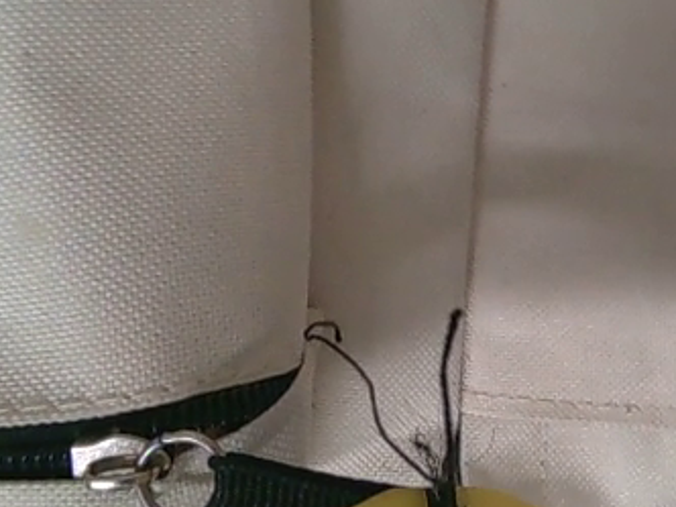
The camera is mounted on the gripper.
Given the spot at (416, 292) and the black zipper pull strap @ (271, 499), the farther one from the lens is the spot at (416, 292).
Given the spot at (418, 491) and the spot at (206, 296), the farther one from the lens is the spot at (206, 296).
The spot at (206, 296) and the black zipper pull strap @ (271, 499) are 3 cm apart.
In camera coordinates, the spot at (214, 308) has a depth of 11 cm.
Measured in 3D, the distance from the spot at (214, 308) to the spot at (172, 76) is 3 cm.
